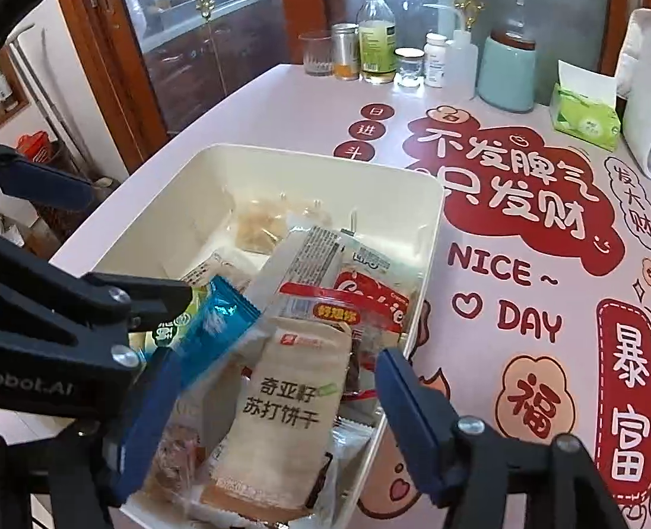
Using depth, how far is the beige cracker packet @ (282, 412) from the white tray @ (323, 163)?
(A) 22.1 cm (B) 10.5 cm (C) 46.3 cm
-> (A) 22.1 cm
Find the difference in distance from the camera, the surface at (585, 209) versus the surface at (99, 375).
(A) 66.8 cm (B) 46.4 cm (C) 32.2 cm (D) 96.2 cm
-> (C) 32.2 cm
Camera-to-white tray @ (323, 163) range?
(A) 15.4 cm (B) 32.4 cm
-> (B) 32.4 cm
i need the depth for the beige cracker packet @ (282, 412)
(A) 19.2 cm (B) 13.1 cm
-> (A) 19.2 cm
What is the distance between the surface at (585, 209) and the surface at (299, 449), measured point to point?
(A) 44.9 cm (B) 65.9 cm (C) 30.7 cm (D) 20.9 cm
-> (A) 44.9 cm
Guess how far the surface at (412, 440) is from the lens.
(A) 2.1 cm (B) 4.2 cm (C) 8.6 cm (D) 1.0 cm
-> (C) 8.6 cm
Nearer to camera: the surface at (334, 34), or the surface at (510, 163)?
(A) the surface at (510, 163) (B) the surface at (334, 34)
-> (A) the surface at (510, 163)
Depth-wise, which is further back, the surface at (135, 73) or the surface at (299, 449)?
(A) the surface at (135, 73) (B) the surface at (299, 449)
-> (A) the surface at (135, 73)
